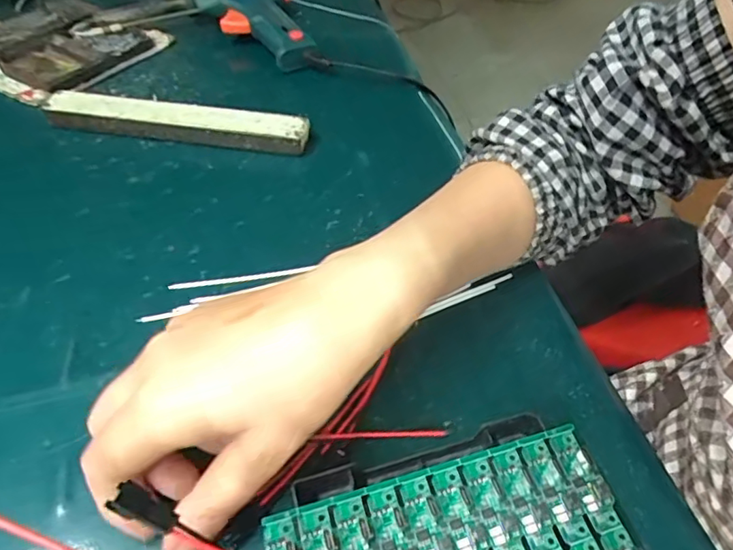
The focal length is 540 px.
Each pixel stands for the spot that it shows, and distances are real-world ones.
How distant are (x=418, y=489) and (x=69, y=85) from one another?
44.4 centimetres

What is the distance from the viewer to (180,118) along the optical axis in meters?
0.43

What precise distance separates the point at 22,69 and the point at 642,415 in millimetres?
574

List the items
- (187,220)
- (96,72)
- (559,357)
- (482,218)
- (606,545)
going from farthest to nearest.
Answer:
(96,72) > (187,220) > (559,357) > (482,218) > (606,545)

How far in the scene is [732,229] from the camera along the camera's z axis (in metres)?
0.23

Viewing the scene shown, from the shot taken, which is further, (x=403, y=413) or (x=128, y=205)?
(x=128, y=205)

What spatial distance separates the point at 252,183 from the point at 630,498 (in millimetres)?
312

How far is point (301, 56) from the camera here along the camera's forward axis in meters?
0.50

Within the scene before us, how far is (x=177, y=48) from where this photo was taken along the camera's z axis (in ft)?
1.76

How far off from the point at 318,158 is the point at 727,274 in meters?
0.29

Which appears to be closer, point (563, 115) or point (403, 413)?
point (403, 413)

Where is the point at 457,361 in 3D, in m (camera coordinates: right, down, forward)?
(0.052, 0.049, 0.301)

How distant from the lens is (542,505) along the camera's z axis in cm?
22.1

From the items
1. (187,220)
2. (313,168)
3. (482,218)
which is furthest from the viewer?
(313,168)

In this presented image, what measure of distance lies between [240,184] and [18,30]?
275 mm

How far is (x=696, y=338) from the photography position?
63.9cm

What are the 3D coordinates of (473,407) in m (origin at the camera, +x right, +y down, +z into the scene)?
(0.056, 0.069, 0.281)

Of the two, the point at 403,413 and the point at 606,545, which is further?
the point at 403,413

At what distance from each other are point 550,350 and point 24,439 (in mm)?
269

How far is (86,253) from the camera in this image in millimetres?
354

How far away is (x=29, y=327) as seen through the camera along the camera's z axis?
314 mm

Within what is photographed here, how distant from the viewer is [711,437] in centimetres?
26.7

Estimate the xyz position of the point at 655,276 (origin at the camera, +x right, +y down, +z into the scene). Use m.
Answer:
(0.349, 0.002, 0.628)
